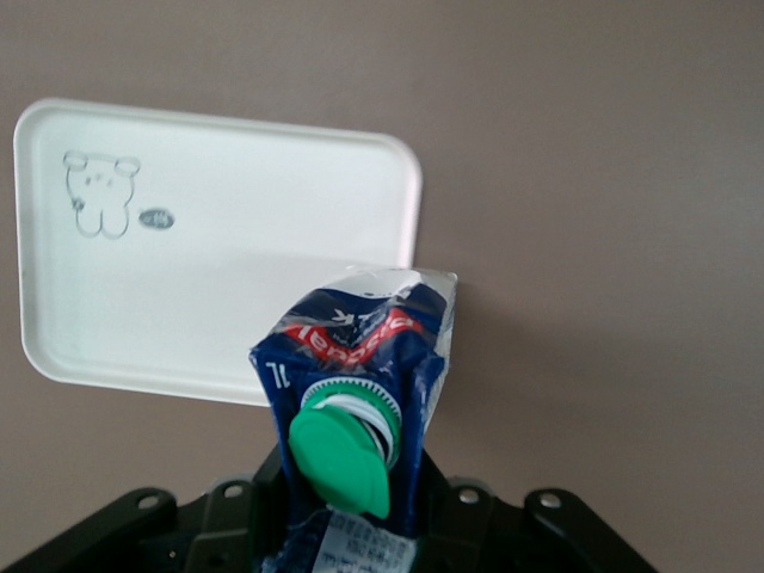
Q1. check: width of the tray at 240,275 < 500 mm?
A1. yep

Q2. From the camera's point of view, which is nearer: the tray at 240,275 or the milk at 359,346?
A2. milk

